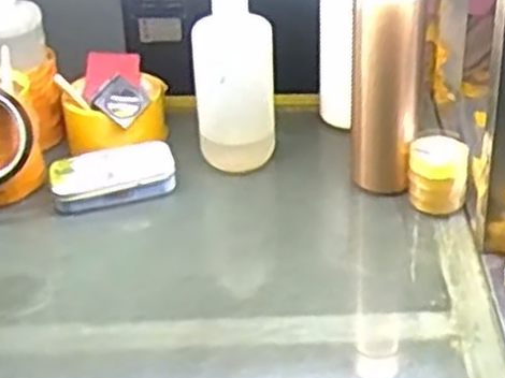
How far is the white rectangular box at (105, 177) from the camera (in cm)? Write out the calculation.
Edges: (50, 190), (176, 165)
Real span ≈ 11.9 cm
Apparent span = √((176 − 50)² + (190 − 165)²) = 128 px
Focal length ≈ 860 px
Distance from the camera = focal length × real span / apparent span = 860 × 11.9 / 128 = 80.0 cm
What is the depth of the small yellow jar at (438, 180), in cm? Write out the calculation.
Edges: (438, 134), (438, 216)
Real span ≈ 7.4 cm
Apparent span = 216 − 134 = 82 px
Distance from the camera = focal length × real span / apparent span = 860 × 7.4 / 82 = 77.6 cm
